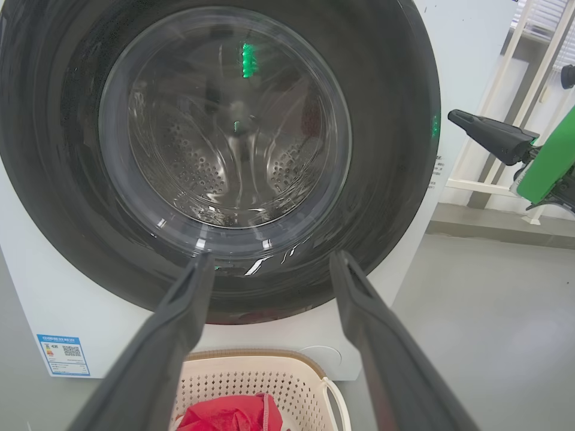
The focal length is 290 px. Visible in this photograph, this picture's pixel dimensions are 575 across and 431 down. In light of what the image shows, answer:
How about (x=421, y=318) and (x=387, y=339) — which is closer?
(x=387, y=339)

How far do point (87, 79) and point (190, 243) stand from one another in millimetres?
246

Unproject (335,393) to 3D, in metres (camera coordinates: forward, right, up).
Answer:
(0.444, 0.073, -0.270)

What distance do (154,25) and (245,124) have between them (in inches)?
5.72

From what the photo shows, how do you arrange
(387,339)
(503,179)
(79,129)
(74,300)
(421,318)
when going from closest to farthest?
1. (387,339)
2. (79,129)
3. (74,300)
4. (421,318)
5. (503,179)

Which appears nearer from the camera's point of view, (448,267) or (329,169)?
(329,169)

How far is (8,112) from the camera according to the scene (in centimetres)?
26.2

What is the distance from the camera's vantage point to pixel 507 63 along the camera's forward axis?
4.030 feet

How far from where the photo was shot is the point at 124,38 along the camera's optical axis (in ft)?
0.904

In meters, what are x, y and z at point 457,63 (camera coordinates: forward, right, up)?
(0.337, 0.200, 0.178)

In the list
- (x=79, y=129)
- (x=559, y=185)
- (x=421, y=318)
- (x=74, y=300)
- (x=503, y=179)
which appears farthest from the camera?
(x=503, y=179)

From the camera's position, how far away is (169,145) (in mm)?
387

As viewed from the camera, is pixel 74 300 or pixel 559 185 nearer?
pixel 559 185

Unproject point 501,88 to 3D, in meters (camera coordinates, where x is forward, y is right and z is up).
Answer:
(1.344, 1.001, 0.596)

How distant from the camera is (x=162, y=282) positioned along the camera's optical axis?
0.399 metres

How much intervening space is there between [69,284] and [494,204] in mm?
1997

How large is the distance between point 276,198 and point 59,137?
273 millimetres

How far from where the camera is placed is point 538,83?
1326mm

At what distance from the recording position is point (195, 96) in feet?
1.162

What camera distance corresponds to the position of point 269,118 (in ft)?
1.229

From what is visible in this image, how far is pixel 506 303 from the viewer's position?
3.236ft

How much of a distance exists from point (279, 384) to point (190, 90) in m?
0.500

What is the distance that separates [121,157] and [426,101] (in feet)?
1.207
